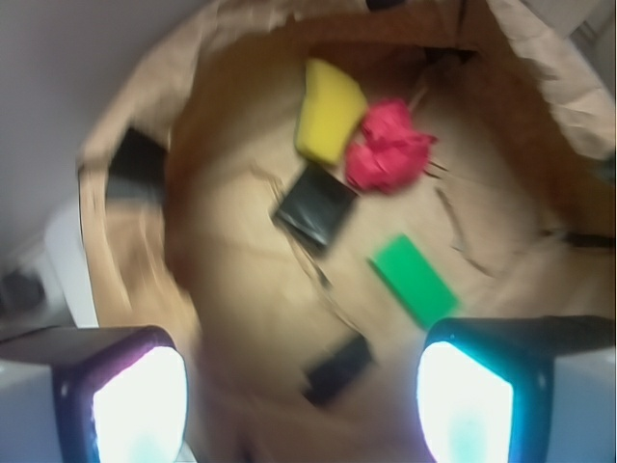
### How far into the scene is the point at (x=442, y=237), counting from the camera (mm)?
220 millimeters

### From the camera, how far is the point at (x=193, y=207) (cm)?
22.8 centimeters

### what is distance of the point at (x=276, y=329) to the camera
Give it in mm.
219 millimeters

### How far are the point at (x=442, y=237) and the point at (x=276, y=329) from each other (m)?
0.133 meters

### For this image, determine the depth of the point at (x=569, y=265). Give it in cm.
18.4 centimeters

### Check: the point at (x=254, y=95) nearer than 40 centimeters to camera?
yep

